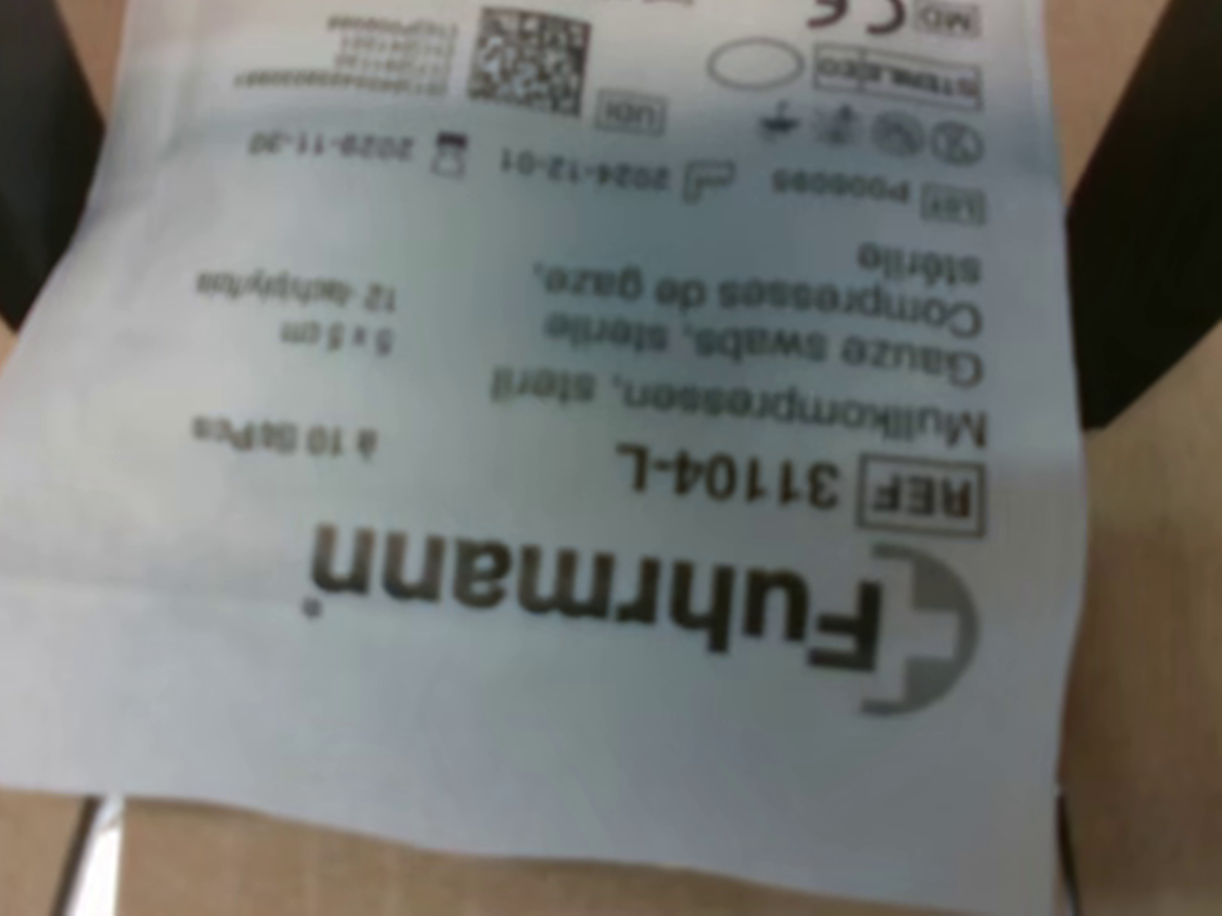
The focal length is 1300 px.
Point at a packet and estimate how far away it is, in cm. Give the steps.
Location: (528, 389)
Edge pixels: (31, 314), (1076, 415)
Size in the image = sqrt((1076 - 31)^2 + (415 - 314)^2) = 1050 px
True size: about 6.6 cm
Distance from the camera = focal length * true size / size in the image = 1300 * 6.6 / 1050 = 8.2 cm
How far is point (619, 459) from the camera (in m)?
0.079
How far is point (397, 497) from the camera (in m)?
0.079
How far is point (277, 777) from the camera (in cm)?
8.1
